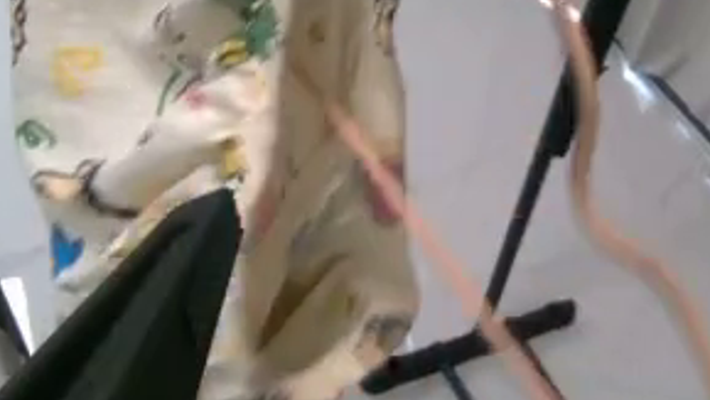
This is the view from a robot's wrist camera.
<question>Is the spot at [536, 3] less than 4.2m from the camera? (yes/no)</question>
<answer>yes</answer>
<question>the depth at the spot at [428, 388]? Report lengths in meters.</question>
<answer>Estimated at 1.24m.</answer>
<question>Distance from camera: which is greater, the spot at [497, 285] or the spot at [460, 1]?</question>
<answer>Farther: the spot at [460, 1]</answer>
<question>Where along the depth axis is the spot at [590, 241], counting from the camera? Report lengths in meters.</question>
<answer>Its depth is about 1.48m.</answer>
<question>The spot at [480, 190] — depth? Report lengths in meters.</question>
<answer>I'd estimate 1.55m.</answer>
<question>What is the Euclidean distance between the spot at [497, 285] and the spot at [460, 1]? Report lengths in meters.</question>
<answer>Around 1.02m, point to point.</answer>
